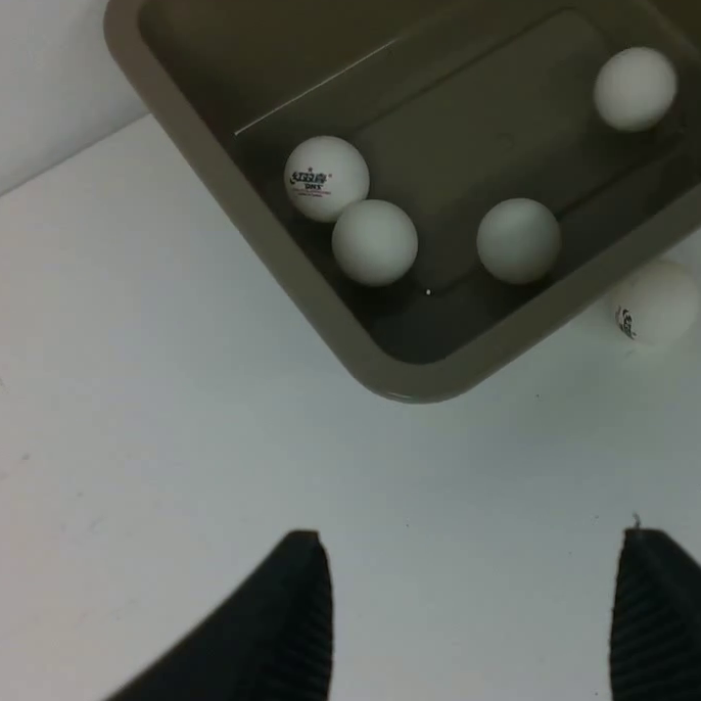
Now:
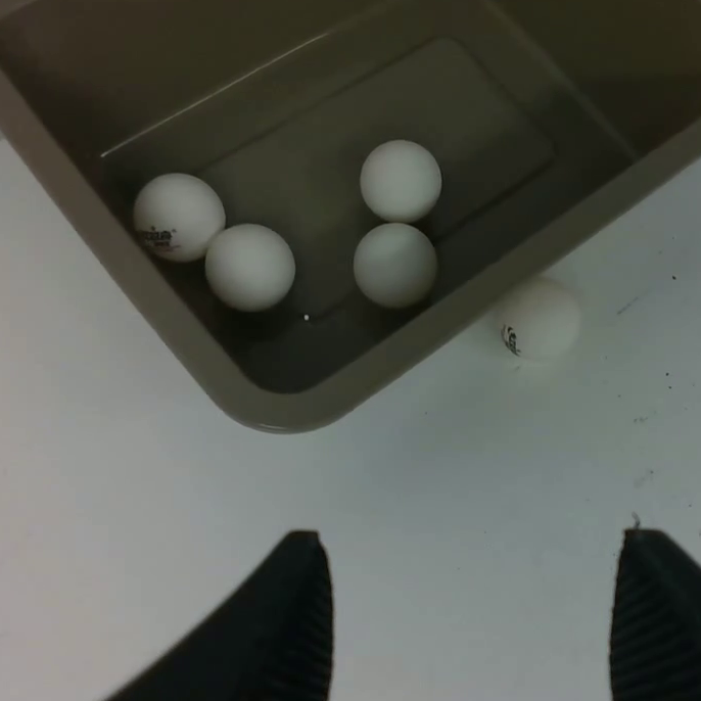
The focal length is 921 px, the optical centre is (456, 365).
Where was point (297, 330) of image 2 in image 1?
[419, 305]
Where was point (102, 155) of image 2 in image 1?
[236, 133]
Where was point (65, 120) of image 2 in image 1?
[203, 96]
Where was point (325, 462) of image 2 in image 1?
[444, 434]
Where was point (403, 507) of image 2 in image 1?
[520, 482]
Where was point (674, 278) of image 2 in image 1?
out of view
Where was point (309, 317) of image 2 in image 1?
[431, 292]
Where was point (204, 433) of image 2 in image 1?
[329, 402]
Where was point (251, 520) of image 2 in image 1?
[373, 488]
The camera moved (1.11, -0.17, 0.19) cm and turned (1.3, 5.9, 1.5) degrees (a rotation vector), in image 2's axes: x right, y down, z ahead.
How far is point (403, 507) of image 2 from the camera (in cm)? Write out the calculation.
Same point in image 1: (520, 482)
Lens distortion: small
With the camera's turn undone = (520, 482) rotated by (-1.3, -5.9, -1.5) degrees = (428, 503)
Shift in x = 428 - 403 = 25 px
Pixels from centre = 428 - 456 = -28 px
Depth = (focal length * move right - pixels from centre * move ahead) / shift = (921 * 1.11 - (-28) * 0.19) / 25 = (1022.31 - (-5.32)) / 25 = 1027.63 / 25 = 41.1 cm
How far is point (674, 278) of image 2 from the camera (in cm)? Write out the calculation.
Same point in image 1: out of view, so can't triangulate
Depth ≈ 49.2 cm
